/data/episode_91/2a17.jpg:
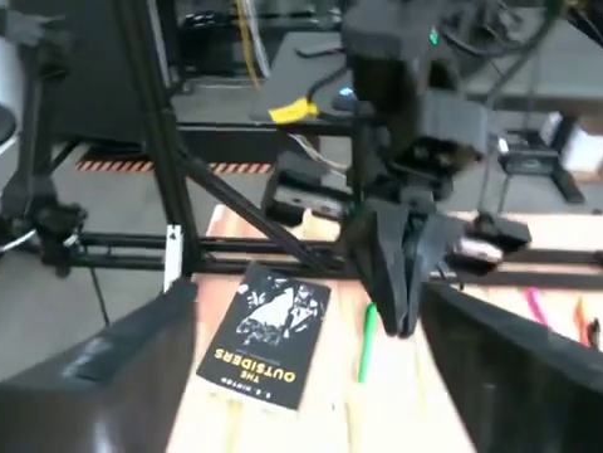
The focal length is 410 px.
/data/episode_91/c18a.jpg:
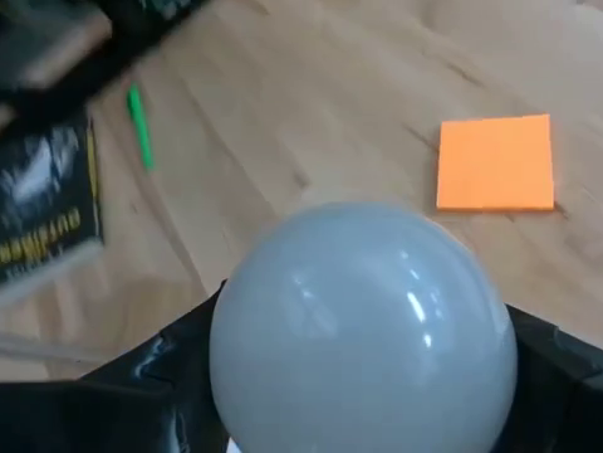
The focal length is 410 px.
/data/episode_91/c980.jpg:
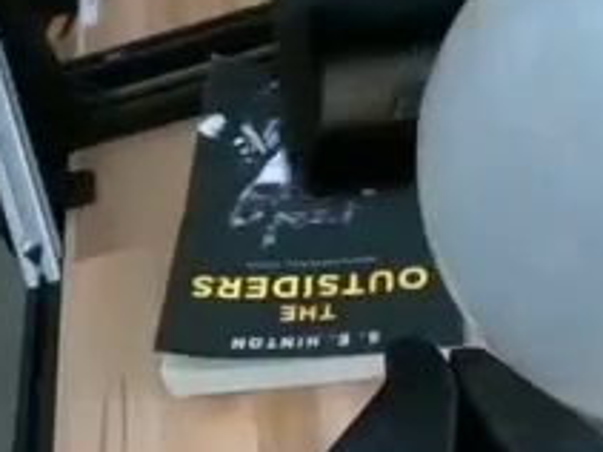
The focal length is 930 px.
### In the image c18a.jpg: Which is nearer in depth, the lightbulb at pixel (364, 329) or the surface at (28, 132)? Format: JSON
{"value": "lightbulb at pixel (364, 329)"}

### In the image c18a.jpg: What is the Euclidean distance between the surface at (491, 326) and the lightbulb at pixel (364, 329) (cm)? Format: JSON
{"value_cm": 2.3}

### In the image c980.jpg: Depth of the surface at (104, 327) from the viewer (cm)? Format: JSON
{"value_cm": 48.4}

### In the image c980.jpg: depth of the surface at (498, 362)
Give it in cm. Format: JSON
{"value_cm": 9.8}

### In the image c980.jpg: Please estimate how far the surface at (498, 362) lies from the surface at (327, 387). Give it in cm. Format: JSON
{"value_cm": 32.9}

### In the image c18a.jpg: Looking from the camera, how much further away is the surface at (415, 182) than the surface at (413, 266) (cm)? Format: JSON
{"value_cm": 24.8}

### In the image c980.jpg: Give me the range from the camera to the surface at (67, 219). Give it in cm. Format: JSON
{"value_cm": 55.1}

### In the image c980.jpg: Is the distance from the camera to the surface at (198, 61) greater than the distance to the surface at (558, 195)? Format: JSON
{"value": true}

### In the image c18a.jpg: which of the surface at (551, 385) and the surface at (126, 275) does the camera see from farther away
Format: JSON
{"value": "surface at (126, 275)"}

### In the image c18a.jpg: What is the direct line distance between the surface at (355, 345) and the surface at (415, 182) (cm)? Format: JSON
{"value_cm": 27.1}

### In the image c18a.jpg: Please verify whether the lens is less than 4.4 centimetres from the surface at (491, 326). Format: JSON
{"value": false}

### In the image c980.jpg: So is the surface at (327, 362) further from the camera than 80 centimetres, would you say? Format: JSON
{"value": false}

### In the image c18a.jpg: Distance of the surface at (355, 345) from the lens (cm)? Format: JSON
{"value_cm": 6.4}

